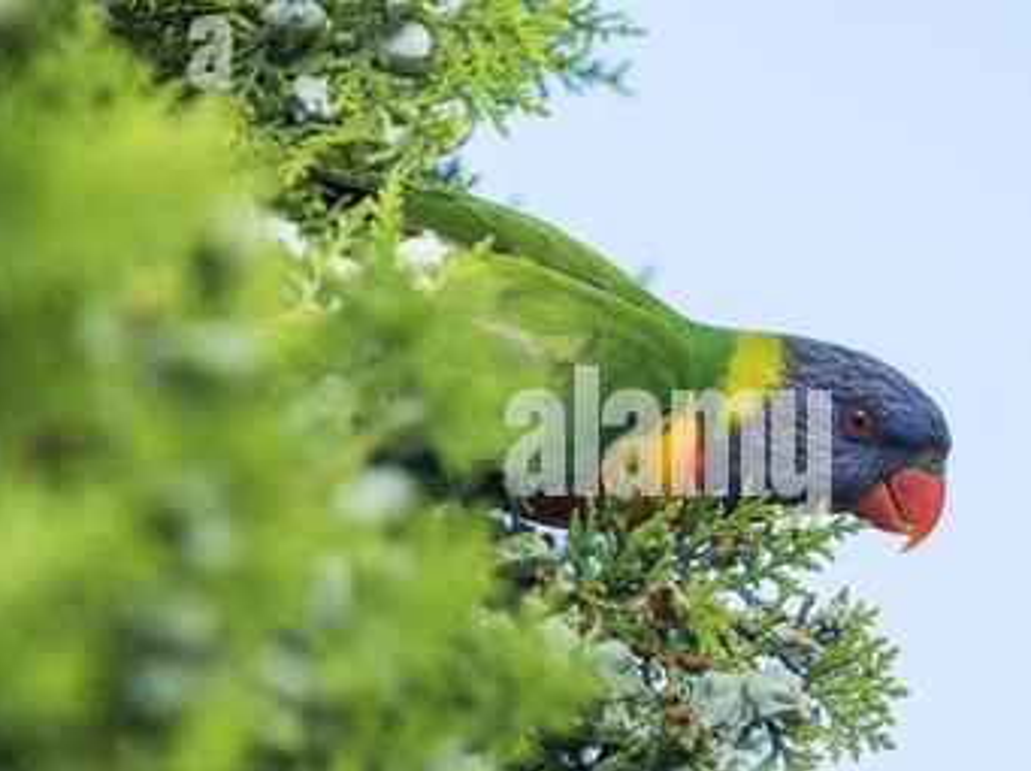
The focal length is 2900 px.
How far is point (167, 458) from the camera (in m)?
0.431
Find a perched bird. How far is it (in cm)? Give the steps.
Position in the image: (690, 355)
Opposite edges: (321, 179), (944, 488)
Apparent size = √((944 − 321)² + (488 − 179)²) = 695 px
True size ≈ 18.0 cm
Distance from the camera = focal length × true size / apparent size = 2900 × 18.0 / 695 = 75.1 cm
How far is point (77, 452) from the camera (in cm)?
43.6
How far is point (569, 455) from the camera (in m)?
0.703
